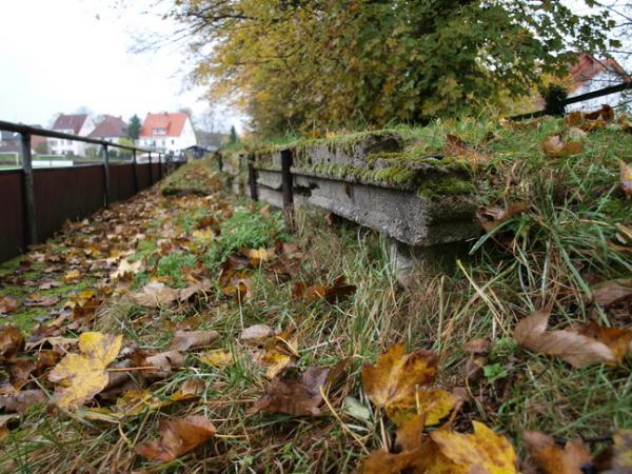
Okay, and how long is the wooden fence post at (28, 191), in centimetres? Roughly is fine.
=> 99 cm
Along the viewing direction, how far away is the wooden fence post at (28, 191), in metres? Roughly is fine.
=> 4.91 m
